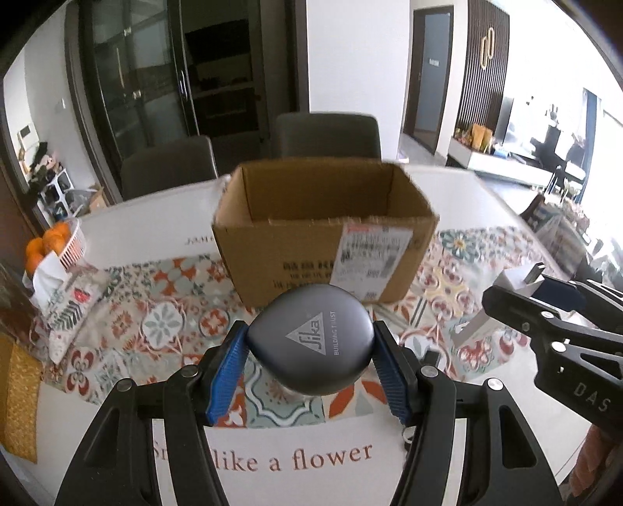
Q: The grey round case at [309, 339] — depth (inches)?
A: From the viewpoint of this photo, the grey round case at [309, 339] is 4.0 inches away.
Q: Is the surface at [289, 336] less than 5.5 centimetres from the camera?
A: No
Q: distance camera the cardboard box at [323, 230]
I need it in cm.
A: From the lens, the cardboard box at [323, 230] is about 22.7 centimetres away.
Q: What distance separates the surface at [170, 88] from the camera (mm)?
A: The distance from the camera to the surface at [170, 88] is 1019 millimetres.
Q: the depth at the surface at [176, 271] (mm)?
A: The z-distance from the camera to the surface at [176, 271] is 395 millimetres.
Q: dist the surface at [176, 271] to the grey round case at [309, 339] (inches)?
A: distance from the surface at [176, 271] to the grey round case at [309, 339] is roughly 15.1 inches
